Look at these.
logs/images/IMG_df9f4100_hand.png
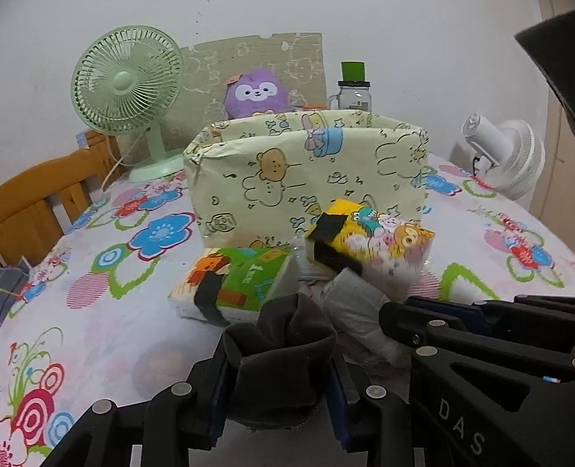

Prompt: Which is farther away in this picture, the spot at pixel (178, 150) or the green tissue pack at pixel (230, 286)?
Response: spot at pixel (178, 150)

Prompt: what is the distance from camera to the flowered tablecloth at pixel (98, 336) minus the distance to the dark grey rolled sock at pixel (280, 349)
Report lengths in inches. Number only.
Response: 2.8

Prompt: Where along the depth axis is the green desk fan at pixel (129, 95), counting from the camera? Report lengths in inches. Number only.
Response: 14.3

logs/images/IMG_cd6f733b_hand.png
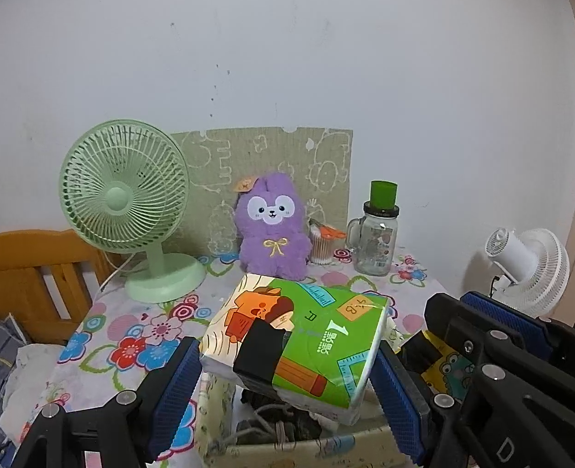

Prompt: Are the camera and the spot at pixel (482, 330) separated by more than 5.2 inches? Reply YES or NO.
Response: NO.

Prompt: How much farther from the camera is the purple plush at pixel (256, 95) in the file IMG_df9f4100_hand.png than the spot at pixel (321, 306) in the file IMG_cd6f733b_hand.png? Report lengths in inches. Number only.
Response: 16.2

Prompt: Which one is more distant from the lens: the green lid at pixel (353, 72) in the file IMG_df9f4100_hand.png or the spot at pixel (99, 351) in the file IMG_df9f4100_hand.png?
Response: green lid at pixel (353, 72) in the file IMG_df9f4100_hand.png

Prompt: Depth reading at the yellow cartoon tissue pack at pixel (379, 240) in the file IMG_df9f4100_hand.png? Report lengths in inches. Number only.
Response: 6.0

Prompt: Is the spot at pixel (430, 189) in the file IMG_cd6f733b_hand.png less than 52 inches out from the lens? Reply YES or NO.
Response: YES.

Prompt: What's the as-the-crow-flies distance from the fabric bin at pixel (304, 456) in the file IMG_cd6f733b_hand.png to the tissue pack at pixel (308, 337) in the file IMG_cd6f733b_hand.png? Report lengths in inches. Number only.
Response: 4.8

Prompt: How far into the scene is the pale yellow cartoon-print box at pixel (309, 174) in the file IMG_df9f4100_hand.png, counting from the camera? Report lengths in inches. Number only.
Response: 7.6

